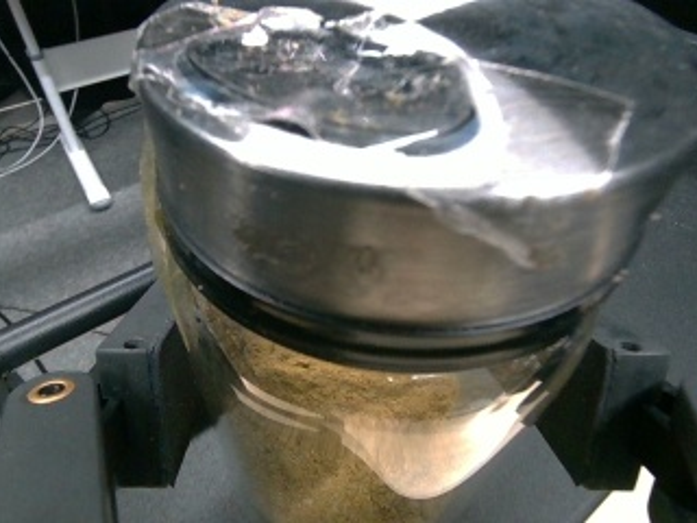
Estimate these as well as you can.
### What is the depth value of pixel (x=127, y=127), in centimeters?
194.8 cm.

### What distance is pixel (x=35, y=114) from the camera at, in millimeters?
1924 mm.

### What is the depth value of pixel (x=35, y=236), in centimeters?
149.9 cm.

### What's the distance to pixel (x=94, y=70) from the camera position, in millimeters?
1709 mm.

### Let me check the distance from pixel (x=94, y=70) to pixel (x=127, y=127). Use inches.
11.1 in.

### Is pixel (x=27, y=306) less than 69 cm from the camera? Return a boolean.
False

